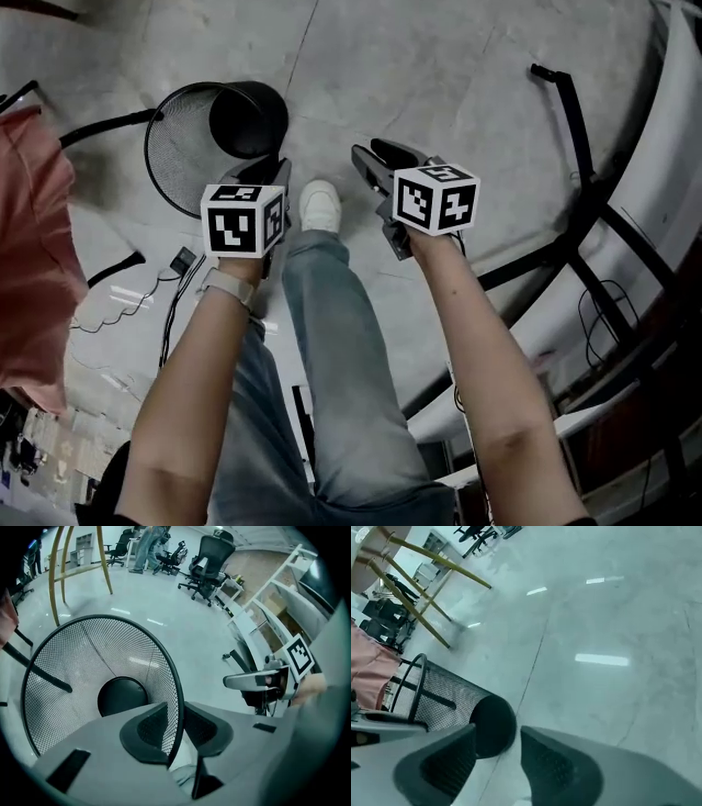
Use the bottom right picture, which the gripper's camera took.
[request] What is the true 3D distance from the spot at pixel [514, 551] to the spot at pixel [497, 603]? A rough figure will do.
[reply] Approximately 67 cm
[request] Please report the distance between the lens and the spot at pixel [545, 621]. A rough figure will do.
[reply] Approximately 46 cm
[request] What's the depth to the spot at pixel [611, 549]? A rough figure will do.
[reply] Approximately 41 cm
[request] How much distance lies between the spot at pixel [611, 549] and the spot at pixel [545, 621], point to point? A rough figure will do.
[reply] Approximately 42 cm
[request] Out of the spot at pixel [437, 619] and the spot at pixel [497, 603], which one is the farther away?
[reply] The spot at pixel [437, 619]
[request] does the camera sit more than 70 cm from the spot at pixel [487, 549]
[reply] Yep
